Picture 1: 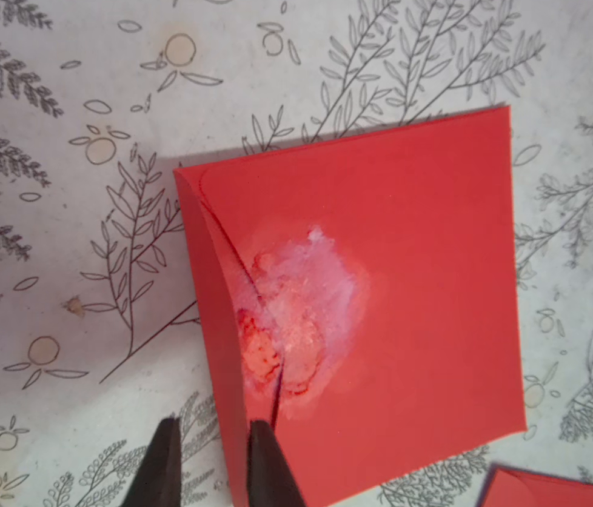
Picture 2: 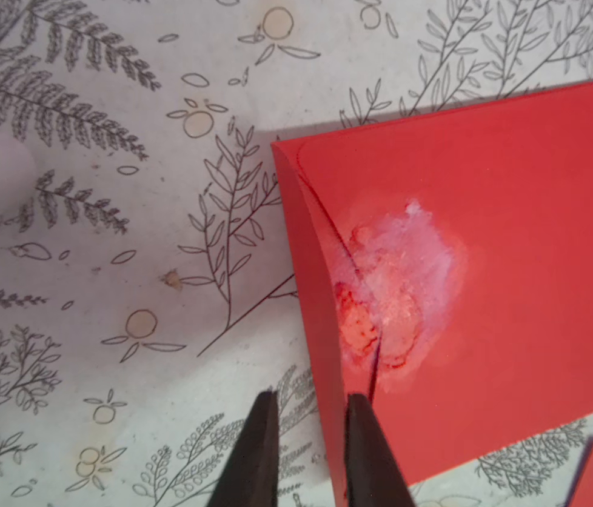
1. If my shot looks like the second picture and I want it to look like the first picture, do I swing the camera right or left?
Right.
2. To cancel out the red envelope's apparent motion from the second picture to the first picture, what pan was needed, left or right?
Left.
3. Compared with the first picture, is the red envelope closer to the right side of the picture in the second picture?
Yes.
